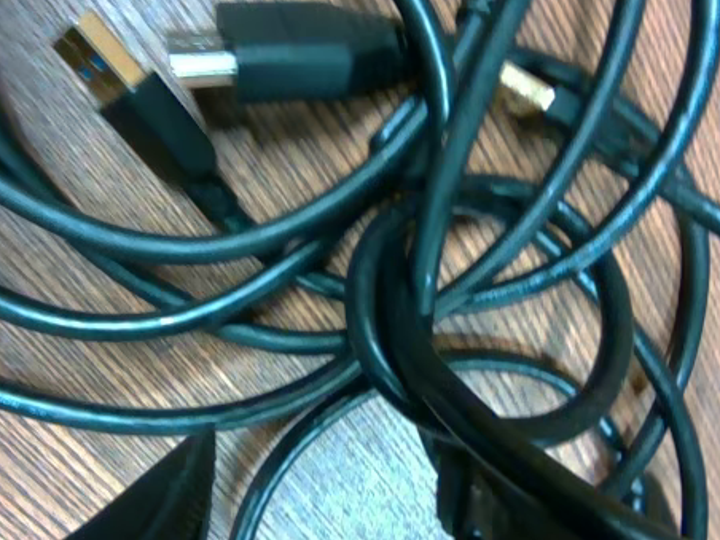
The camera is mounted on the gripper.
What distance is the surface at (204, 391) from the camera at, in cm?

11.3 centimetres.

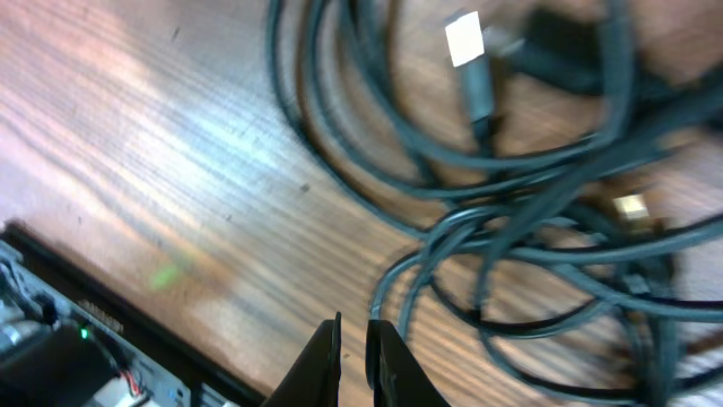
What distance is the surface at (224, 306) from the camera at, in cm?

25.3 centimetres.

